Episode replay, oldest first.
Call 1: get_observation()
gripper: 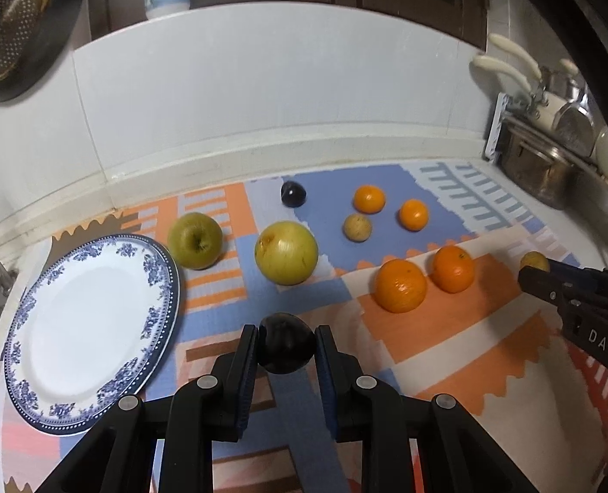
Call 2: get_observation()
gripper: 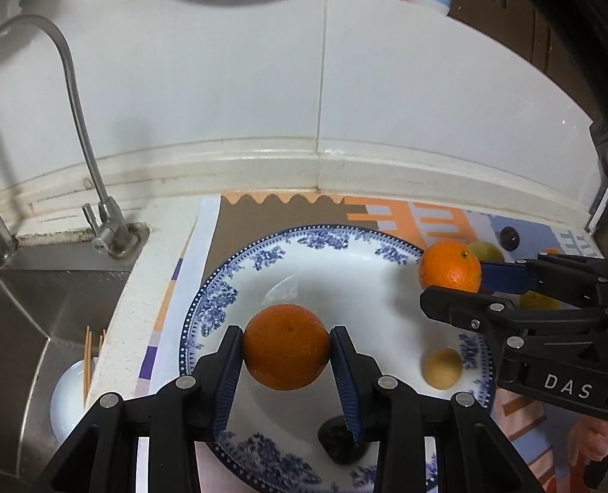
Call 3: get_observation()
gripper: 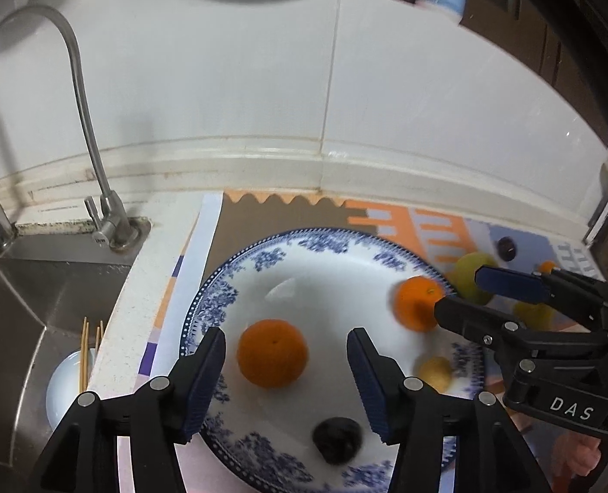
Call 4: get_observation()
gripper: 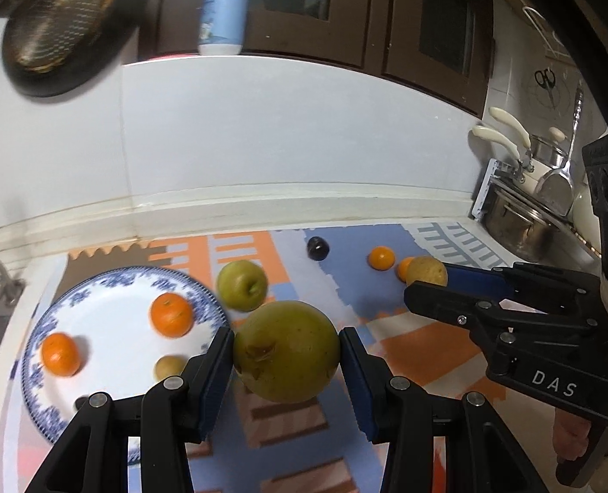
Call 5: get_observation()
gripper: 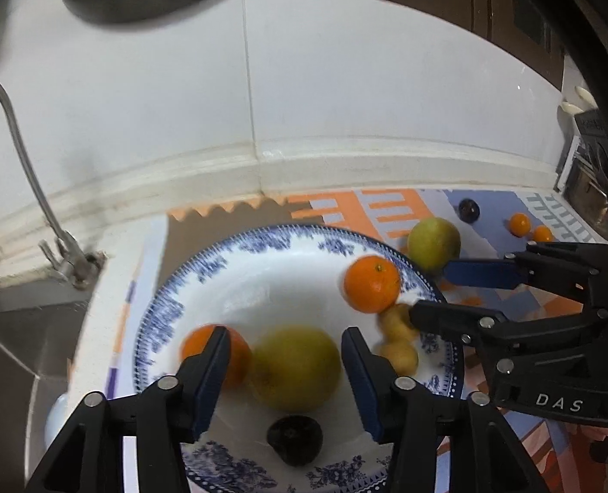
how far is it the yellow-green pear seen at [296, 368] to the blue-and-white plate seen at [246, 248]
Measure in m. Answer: approx 0.133 metres
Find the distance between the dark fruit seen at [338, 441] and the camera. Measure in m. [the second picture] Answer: I'd estimate 0.102 metres.
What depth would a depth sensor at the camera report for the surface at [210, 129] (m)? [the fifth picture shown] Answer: The surface at [210, 129] sits about 0.260 metres away.
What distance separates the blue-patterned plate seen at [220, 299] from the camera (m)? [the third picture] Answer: Close to 0.177 metres.
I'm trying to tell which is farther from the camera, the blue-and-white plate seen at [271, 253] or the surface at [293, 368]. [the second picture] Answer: The blue-and-white plate seen at [271, 253], I'd say.
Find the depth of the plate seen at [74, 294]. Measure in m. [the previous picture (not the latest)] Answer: 0.208 metres, roughly.
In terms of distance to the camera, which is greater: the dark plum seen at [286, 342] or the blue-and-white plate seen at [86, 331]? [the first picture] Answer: The blue-and-white plate, it's more distant.
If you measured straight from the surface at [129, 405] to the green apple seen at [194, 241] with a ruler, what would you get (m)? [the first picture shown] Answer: Estimated: 0.159 metres.
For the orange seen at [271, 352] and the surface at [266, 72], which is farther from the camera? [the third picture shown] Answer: The surface at [266, 72] is deeper.
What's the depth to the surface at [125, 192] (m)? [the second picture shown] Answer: It's about 0.281 metres away.
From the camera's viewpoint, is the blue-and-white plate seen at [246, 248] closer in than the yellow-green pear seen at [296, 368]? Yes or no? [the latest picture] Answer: No
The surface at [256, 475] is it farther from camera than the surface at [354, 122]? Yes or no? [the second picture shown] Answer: No
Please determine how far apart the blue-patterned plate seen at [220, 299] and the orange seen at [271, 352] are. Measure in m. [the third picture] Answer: Around 0.066 metres, point to point.
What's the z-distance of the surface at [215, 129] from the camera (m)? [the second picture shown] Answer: The depth is 0.266 metres.
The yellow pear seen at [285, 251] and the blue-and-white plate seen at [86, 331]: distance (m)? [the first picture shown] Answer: Roughly 0.187 metres.
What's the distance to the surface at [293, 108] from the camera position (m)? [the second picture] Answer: Estimated at 0.259 metres.
